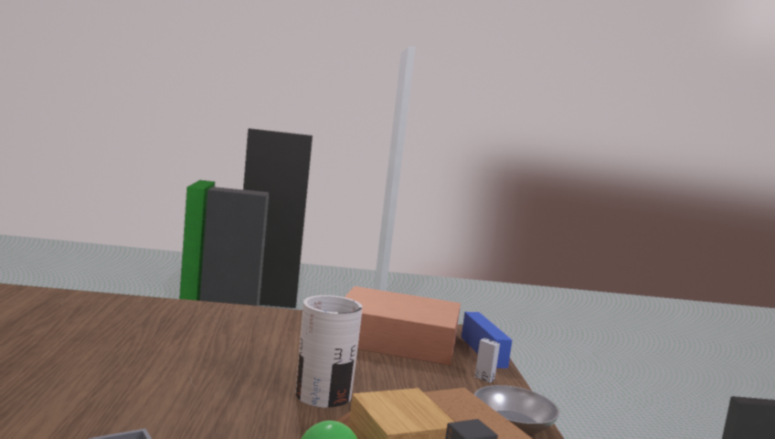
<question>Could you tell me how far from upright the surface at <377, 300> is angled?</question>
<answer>Approx. 90°</answer>
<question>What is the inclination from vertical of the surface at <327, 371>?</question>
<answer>Approx. 1°</answer>
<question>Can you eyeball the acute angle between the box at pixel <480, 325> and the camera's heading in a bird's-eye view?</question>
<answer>Approx. 16°</answer>
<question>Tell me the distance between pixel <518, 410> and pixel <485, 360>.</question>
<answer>Approx. 10.2 centimeters</answer>
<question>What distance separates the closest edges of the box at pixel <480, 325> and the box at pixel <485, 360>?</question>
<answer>Approx. 3.8 centimeters</answer>
